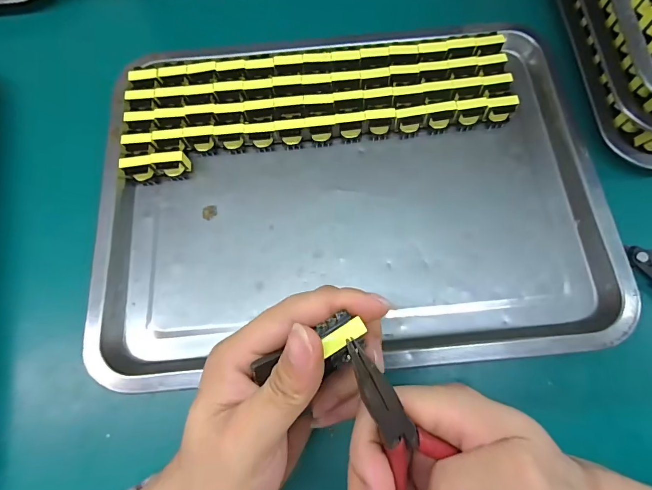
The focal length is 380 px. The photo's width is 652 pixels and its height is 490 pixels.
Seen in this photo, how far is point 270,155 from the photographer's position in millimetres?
325

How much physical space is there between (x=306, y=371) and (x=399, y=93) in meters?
0.24

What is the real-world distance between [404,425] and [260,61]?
0.29 metres

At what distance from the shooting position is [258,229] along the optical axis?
30.8cm

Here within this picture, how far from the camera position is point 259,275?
11.70 inches

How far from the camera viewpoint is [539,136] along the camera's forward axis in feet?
1.01

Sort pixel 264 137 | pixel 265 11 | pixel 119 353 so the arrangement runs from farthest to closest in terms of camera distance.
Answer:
pixel 265 11
pixel 264 137
pixel 119 353

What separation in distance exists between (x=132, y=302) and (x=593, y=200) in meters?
0.35

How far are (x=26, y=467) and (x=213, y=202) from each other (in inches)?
8.69

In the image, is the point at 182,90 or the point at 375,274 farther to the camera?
the point at 182,90

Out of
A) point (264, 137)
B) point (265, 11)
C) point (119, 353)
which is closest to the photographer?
point (119, 353)

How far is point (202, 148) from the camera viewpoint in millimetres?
320

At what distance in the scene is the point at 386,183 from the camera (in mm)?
310

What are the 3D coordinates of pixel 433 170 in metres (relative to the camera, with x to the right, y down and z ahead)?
(0.089, -0.062, 0.310)

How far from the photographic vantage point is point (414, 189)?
1.005ft

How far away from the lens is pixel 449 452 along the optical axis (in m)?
0.18

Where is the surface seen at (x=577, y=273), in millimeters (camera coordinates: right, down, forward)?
(186, 20, 275)

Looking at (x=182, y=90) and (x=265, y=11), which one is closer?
(x=182, y=90)

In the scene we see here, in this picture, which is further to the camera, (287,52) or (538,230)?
(287,52)

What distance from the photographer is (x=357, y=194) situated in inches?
12.22

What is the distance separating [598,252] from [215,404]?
0.890 feet

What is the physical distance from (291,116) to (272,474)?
24.7cm

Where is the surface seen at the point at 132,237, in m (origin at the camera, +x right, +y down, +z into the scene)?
(-0.151, -0.006, 0.307)
